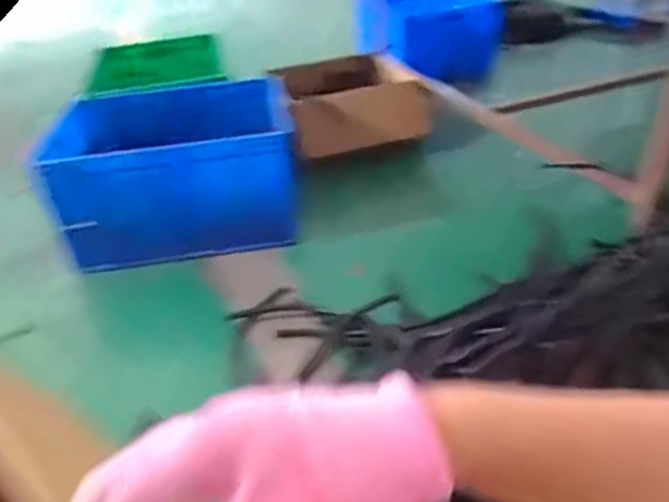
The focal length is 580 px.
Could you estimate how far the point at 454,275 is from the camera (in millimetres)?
1604

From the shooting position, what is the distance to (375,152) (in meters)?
1.497

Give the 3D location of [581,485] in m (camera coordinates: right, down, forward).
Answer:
(0.100, 0.095, 0.234)

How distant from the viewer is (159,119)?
4.734 ft

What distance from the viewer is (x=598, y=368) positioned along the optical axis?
84.7cm

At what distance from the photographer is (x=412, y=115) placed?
5.451 ft

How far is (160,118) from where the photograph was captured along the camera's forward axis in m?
1.443

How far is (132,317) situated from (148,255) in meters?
0.192

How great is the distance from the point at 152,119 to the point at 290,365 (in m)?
0.782

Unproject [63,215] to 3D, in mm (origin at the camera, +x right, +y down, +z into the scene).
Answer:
(-571, -74, 1222)

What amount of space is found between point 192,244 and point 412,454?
1164 mm

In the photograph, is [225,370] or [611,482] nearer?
[611,482]

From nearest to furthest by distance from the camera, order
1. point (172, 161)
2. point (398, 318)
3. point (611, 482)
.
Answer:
point (611, 482) → point (398, 318) → point (172, 161)

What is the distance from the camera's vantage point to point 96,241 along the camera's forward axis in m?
1.261

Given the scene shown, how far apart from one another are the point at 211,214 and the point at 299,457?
113.8cm

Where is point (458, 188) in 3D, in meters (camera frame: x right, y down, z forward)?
(0.322, -0.163, 1.498)

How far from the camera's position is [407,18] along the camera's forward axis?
95.56 inches

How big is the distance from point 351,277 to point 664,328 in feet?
2.424

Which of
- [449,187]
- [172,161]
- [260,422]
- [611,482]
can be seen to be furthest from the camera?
[449,187]

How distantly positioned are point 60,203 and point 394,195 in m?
0.814

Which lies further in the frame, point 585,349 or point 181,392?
point 181,392

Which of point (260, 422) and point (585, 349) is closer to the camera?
point (260, 422)

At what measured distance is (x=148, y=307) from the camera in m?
1.163
